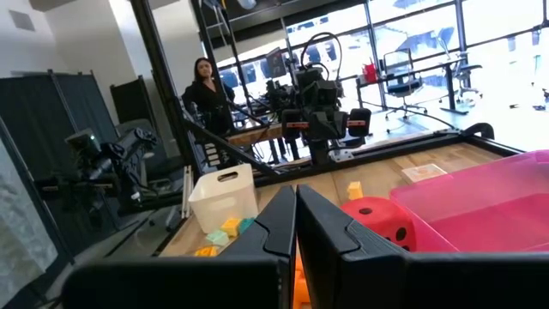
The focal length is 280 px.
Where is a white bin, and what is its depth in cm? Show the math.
Location: (221, 198)
Edges: (192, 208), (254, 188)
Apparent span = sqrt((254 - 192)**2 + (208 - 188)**2) = 65 px
Physical span ~ 13.7 cm
Distance = focal length * physical span / apparent span = 280 * 13.7 / 65 = 59.0 cm
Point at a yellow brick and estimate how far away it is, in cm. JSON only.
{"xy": [229, 227], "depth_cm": 54.5}
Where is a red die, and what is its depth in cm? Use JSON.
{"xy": [382, 215], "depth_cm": 33.7}
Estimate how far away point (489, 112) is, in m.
3.720
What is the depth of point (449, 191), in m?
0.428
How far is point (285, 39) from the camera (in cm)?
423.8
